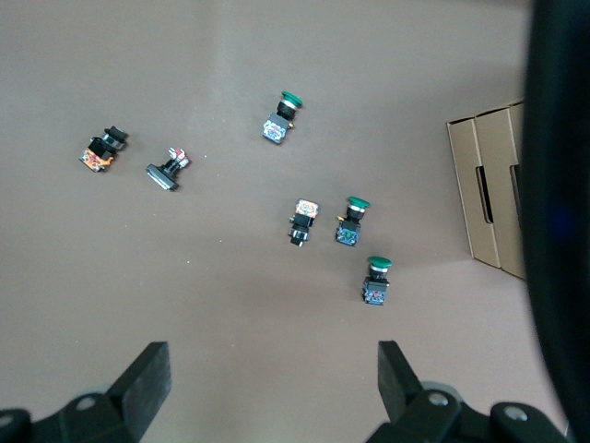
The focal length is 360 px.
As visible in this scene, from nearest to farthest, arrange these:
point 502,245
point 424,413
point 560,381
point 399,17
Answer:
point 424,413 < point 560,381 < point 502,245 < point 399,17

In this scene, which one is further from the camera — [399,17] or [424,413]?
[399,17]

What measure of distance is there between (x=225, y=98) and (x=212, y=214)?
0.195 meters

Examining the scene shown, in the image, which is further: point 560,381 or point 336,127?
point 336,127

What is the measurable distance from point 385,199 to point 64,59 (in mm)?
577

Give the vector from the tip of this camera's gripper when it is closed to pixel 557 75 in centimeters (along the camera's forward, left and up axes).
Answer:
(16.9, -25.5, 19.9)

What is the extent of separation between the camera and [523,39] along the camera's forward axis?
1.928 ft

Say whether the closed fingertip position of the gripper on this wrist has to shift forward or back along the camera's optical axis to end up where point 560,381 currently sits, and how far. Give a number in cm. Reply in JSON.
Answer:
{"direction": "forward", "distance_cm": 16.8}

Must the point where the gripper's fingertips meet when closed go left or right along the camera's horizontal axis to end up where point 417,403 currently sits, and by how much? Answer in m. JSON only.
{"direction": "right", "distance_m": 0.047}

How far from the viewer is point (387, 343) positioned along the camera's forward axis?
5.79 inches

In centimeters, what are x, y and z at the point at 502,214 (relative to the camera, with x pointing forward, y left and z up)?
(50.7, -29.4, 1.2)

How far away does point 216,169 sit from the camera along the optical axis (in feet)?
1.979

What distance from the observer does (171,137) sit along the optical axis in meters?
0.594

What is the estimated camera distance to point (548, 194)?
13.54 inches

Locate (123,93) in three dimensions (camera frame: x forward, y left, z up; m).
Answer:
(0.583, 0.287, 0.213)

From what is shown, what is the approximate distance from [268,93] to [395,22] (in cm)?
23.7

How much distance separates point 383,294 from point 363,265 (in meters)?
0.061

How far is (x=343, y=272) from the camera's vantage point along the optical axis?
24.91 inches

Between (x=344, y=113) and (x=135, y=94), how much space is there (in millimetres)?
347

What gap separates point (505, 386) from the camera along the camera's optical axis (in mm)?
670

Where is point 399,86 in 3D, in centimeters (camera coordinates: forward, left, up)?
(59.2, -17.1, 22.8)

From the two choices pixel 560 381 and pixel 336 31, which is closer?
pixel 560 381

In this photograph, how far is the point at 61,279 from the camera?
2.040 ft

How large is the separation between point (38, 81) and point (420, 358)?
0.814 m

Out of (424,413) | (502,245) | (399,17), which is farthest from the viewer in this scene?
(399,17)

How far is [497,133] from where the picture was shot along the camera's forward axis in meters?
0.473

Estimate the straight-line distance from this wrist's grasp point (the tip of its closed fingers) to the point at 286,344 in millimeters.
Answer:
510
